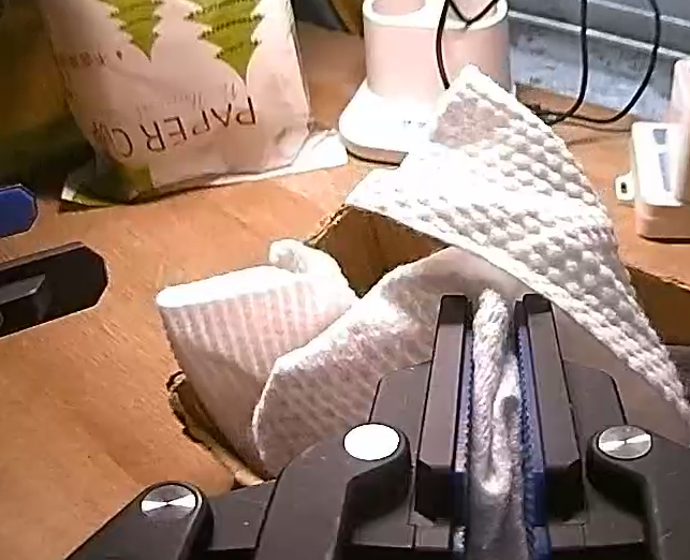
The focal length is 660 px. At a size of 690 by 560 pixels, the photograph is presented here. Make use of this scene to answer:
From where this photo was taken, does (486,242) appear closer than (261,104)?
Yes

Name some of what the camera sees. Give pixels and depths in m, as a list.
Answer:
- white waffle-textured cloth (512, 190): 0.135 m

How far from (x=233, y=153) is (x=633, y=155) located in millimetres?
232

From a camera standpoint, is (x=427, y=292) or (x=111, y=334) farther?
(x=111, y=334)

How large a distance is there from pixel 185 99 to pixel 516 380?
290 millimetres

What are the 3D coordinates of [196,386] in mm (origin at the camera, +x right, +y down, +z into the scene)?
(-48, 35, 209)

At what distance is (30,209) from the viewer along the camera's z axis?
0.24 metres

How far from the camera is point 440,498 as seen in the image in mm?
81

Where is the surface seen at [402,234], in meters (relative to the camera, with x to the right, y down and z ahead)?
(0.024, -0.019, 0.278)

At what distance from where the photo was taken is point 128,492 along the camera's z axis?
269 millimetres

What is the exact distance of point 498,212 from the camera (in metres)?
0.13

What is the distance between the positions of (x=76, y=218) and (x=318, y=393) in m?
0.30

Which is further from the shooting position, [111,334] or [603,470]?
[111,334]

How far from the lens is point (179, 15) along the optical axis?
1.027 feet

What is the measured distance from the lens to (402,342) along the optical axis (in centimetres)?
13.6

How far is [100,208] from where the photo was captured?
39.7 cm

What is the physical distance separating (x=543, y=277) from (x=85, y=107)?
0.31 meters

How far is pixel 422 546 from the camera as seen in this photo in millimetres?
74
